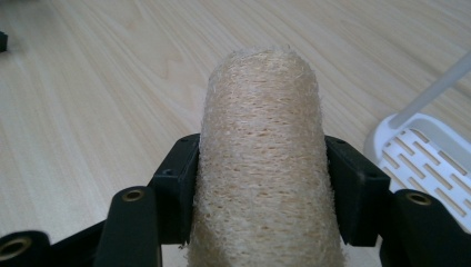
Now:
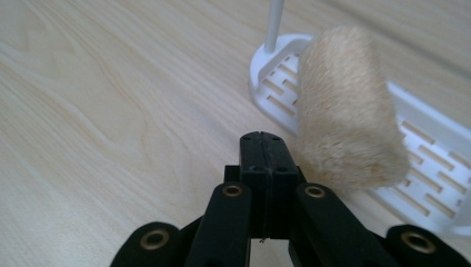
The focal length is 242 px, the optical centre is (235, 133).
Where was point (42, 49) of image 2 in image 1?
[180, 79]
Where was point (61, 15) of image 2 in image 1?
[197, 50]
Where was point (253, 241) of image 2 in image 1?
out of view
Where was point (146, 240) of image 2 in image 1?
on the gripper
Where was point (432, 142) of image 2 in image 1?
out of view
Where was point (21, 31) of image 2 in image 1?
[164, 60]
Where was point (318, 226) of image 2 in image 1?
on the gripper
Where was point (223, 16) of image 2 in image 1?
[341, 77]
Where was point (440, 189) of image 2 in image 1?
out of view
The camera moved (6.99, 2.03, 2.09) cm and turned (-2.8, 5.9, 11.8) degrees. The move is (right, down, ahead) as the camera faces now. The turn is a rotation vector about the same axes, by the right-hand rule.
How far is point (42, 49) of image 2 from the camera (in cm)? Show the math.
Same point in image 1: (180, 79)
Lens distortion: small
With the camera's turn undone = (180, 79) rotated by (2.8, -5.9, -11.8) degrees = (141, 80)
Parallax in x = 141 - 42 = 99 px
Pixels from centre = 141 - 235 = -94 px
Depth = (focal length * move right - pixels from centre * move ahead) / parallax = (242 * 6.99 - (-94) * 2.09) / 99 = (1691.58 - (-196.46)) / 99 = 1888.04 / 99 = 19.1 cm
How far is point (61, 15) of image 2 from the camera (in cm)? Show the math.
Same point in image 1: (197, 50)
Lens distortion: small
With the camera's turn undone = (197, 50) rotated by (2.8, -5.9, -11.8) degrees = (152, 47)
Parallax in x = 152 - 61 = 91 px
Pixels from centre = 152 - 235 = -83 px
Depth = (focal length * move right - pixels from centre * move ahead) / parallax = (242 * 6.99 - (-83) * 2.09) / 91 = (1691.58 - (-173.47)) / 91 = 1865.05 / 91 = 20.5 cm
